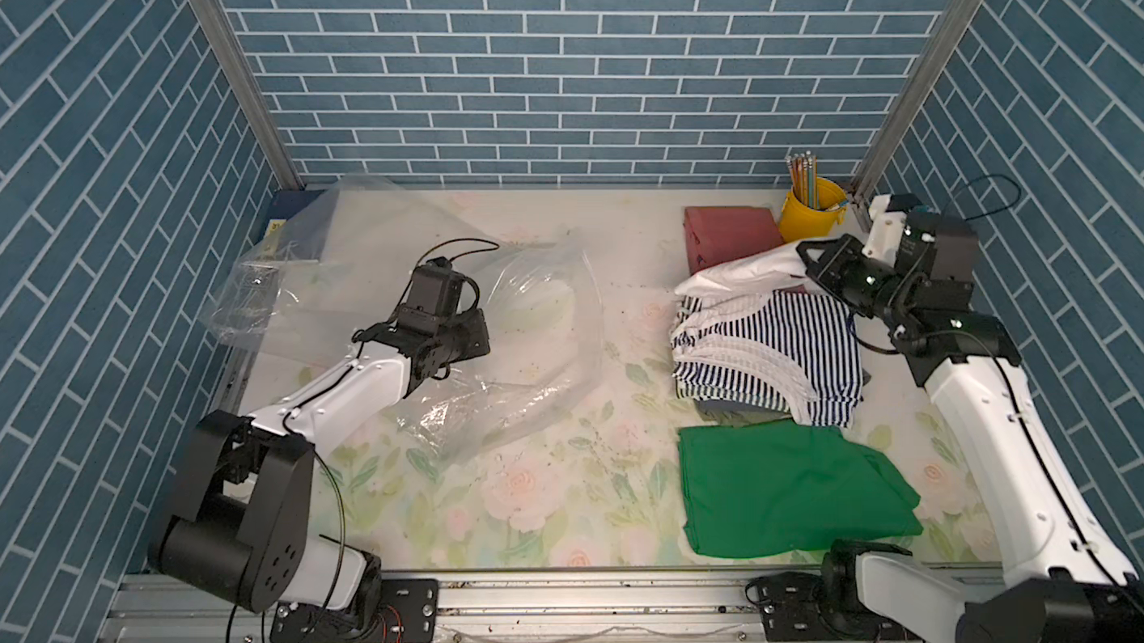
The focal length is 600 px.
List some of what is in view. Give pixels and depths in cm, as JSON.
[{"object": "bright green garment", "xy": [756, 487], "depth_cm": 84.9}, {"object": "coloured pencils bundle", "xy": [802, 166], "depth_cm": 104.3}]
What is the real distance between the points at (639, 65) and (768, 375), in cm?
56.0
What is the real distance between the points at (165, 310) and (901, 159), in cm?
128.7
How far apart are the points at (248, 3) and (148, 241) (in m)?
0.41
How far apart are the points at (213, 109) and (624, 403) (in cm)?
83.2
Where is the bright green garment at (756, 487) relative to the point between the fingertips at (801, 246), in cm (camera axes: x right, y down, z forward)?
-4.0, 34.4, 5.8
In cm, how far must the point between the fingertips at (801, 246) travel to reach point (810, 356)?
21.3
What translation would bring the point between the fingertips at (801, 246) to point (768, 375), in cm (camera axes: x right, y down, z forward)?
-0.8, 19.5, 10.0
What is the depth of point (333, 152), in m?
1.20
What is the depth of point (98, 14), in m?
0.73
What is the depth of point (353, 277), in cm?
109.4
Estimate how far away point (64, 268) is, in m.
0.68
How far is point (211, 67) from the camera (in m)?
1.00
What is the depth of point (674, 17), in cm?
97.7
